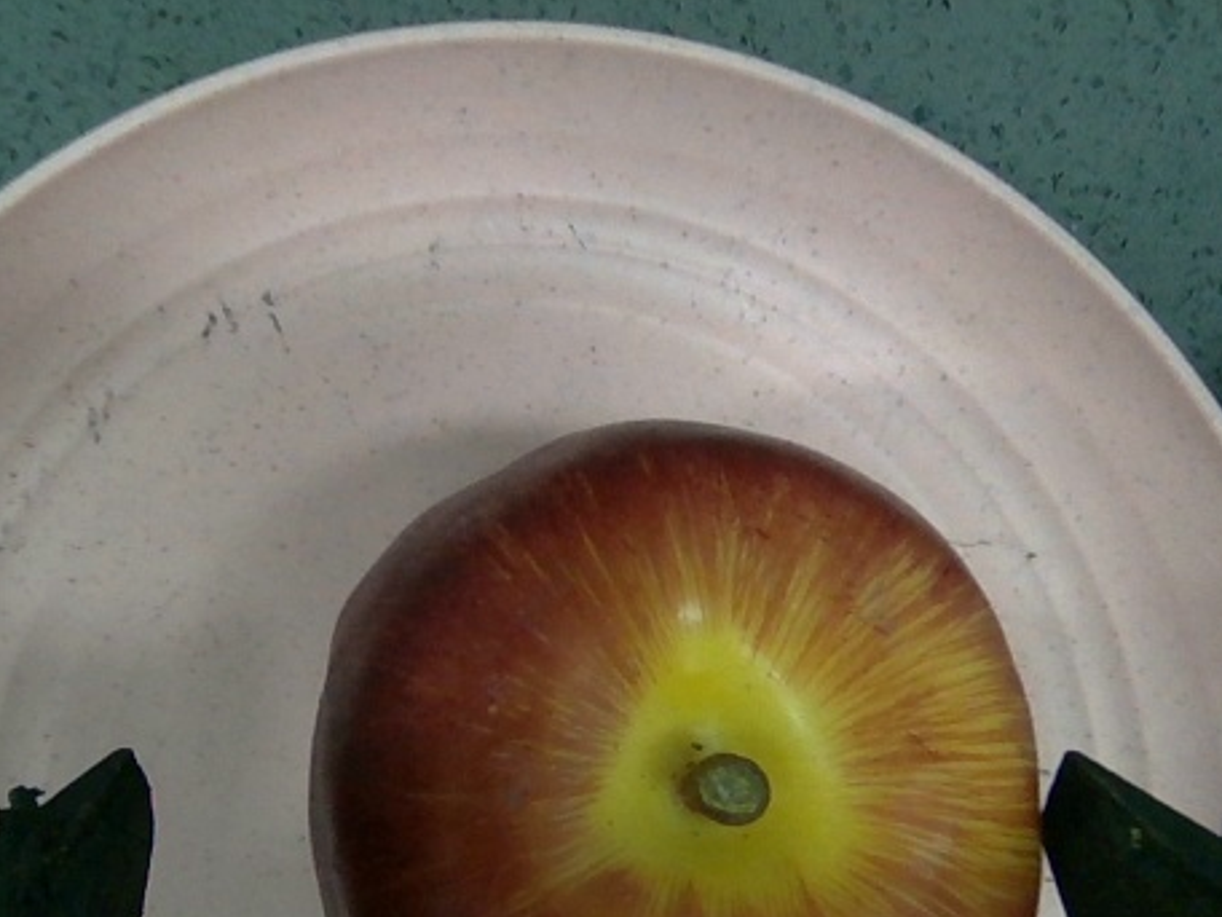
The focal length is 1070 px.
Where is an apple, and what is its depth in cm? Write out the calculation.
Position in the image: (676, 819)
Endpoints: (312, 817), (1038, 817)
Size in pixels = 1038 - 312 = 726 px
Actual size: about 6.7 cm
Depth = focal length * actual size / size in pixels = 1070 * 6.7 / 726 = 9.9 cm
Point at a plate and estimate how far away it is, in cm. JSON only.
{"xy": [68, 513], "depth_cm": 15.9}
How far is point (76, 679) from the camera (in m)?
0.157
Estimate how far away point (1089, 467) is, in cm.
16.8
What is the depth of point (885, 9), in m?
0.201
